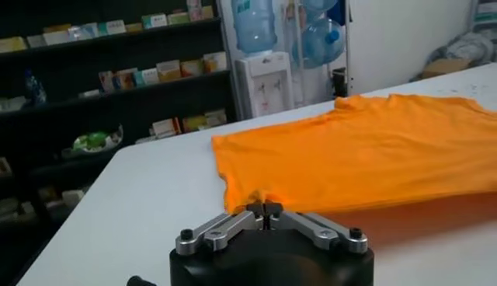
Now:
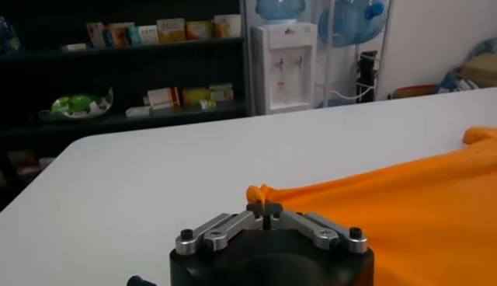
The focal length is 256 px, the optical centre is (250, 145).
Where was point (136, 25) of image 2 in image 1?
[139, 69]
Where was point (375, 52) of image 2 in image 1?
[344, 68]
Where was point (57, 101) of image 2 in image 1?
[77, 139]
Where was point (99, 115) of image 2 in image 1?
[113, 148]
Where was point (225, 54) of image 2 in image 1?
[216, 84]
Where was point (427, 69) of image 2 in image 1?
[394, 77]
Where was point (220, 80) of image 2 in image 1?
[213, 107]
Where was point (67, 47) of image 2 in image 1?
[84, 94]
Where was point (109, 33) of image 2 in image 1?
[117, 79]
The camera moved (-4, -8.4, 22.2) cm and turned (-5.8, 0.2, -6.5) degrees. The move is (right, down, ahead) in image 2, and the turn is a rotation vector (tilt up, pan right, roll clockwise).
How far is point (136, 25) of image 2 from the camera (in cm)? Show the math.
Same point in image 1: (139, 69)
Lens distortion: small
Corrected for the turn = (139, 69) rotated by (5.8, -0.2, 6.5) degrees = (145, 27)
Shift in x = 145 - 136 = 9 px, too small to triangulate
Depth by eye ≈ 147.0 cm
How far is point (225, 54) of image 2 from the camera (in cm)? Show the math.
Same point in image 1: (216, 84)
Lens distortion: small
Corrected for the turn = (216, 84) rotated by (5.8, -0.2, 6.5) degrees = (223, 52)
Shift in x = 223 - 225 = -2 px, too small to triangulate
Depth by eye ≈ 161.5 cm
